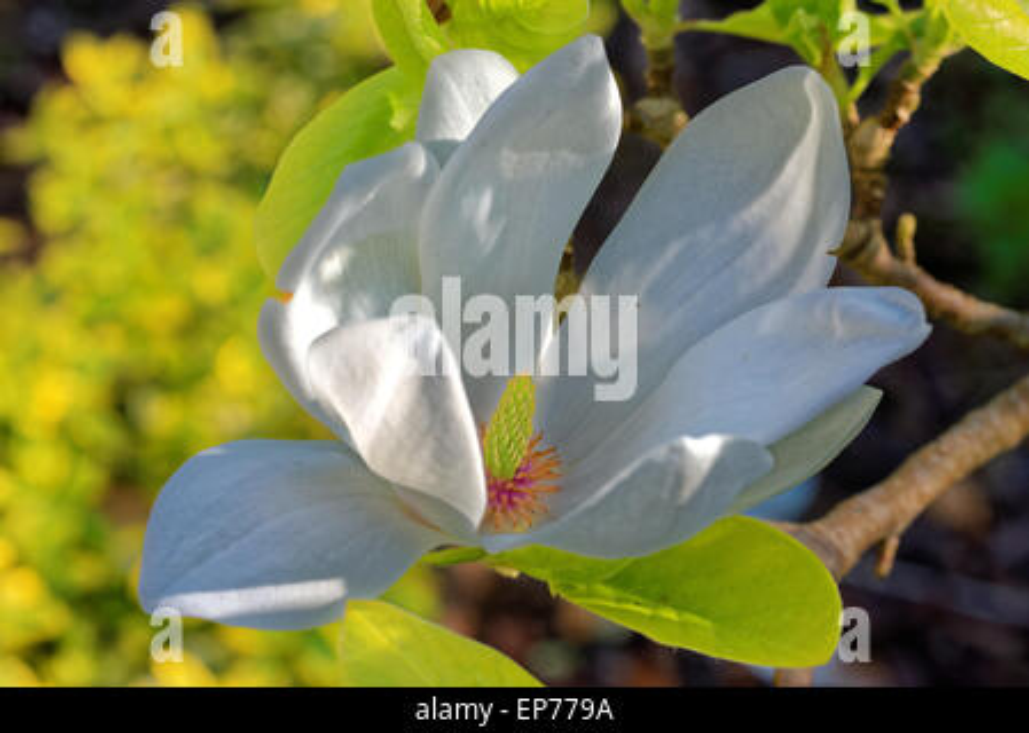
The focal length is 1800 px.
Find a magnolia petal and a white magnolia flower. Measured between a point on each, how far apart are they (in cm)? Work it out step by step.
Magnolia petal: pixel (716, 232), depth ≈ 36.2 cm
White magnolia flower: pixel (505, 237), depth ≈ 36.4 cm
Offset in the image plane ≈ 4.2 cm
Depth offset = 36.4 - 36.2 = 0.2 cm
Straight-line distance = √(offset in the image plane² + depth offset²) = √(4.2² + 0.2²) = 4.2 cm
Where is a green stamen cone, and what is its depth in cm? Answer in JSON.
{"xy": [509, 429], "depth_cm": 39.0}
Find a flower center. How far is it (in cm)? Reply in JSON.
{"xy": [516, 461], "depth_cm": 39.9}
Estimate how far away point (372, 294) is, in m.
0.352
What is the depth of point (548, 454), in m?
0.402
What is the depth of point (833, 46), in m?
0.388
